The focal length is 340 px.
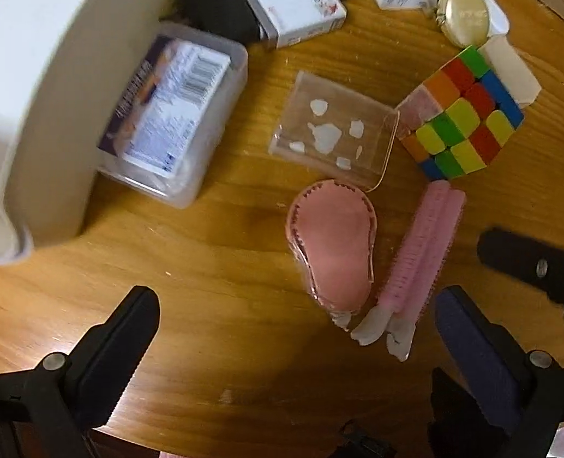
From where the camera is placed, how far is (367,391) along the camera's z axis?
188 mm

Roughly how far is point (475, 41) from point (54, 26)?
0.882ft

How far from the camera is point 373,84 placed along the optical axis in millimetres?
196

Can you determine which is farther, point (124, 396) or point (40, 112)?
point (124, 396)

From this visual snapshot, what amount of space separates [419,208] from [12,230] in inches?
8.01

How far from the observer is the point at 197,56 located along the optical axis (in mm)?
150

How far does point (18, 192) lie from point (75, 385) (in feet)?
0.247

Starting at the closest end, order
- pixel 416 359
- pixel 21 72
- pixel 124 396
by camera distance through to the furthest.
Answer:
pixel 21 72 → pixel 124 396 → pixel 416 359

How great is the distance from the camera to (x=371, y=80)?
0.196 meters

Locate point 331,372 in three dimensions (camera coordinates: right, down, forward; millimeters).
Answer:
(29, 86, 185)

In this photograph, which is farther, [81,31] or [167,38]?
[167,38]

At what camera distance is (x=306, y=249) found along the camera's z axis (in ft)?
0.556

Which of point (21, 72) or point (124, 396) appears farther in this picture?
point (124, 396)

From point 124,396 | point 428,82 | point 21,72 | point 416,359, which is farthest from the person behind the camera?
point 416,359

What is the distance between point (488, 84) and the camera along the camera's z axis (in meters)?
0.147

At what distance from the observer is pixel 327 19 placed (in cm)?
17.5

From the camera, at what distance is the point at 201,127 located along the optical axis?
0.151 m

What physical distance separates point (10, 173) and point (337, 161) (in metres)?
0.158

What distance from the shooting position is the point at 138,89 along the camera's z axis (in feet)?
0.478

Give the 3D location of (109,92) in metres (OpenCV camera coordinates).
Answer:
(-0.088, -0.066, 0.143)

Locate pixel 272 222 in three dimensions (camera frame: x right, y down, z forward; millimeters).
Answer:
(-5, -3, 185)

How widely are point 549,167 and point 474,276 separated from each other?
127 millimetres

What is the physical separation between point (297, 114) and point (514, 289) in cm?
20.1
